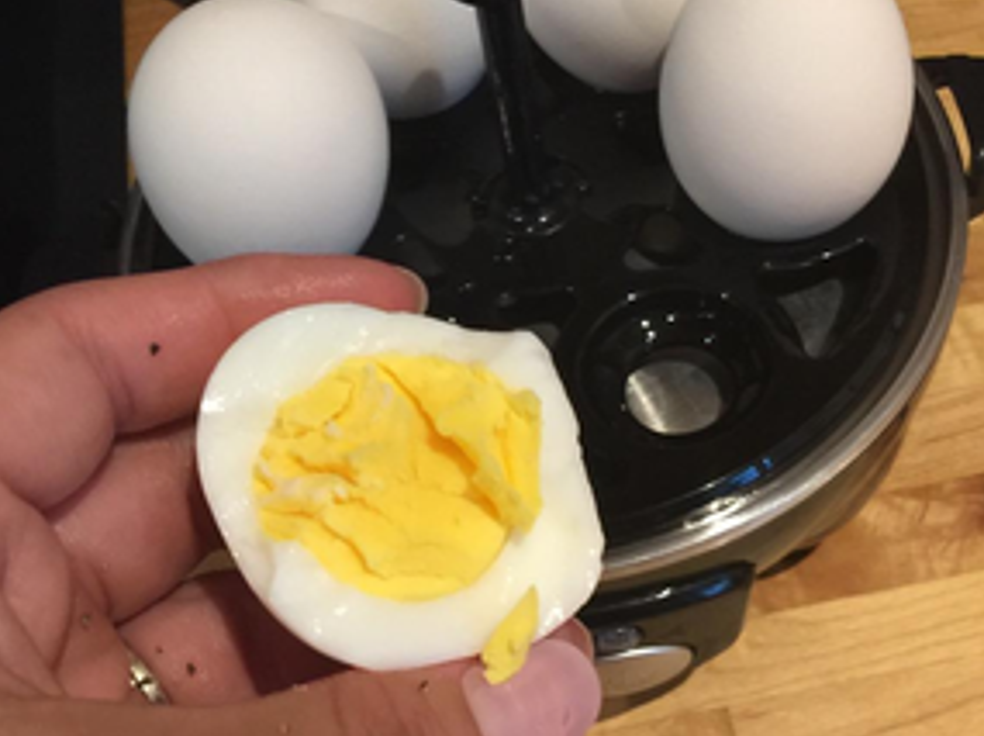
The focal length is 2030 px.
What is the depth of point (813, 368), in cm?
25.3
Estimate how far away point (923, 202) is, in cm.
26.4
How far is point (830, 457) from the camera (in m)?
0.244
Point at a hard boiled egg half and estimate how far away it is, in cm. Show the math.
Location: (402, 485)
Edge pixels: (212, 374), (585, 599)
Size in the image = √((585 − 212)² + (599 − 374)²) = 436 px
Physical size ≈ 5.0 cm
Distance = focal length × physical size ÷ size in the image = 2030 × 5.0 ÷ 436 = 23.3 cm
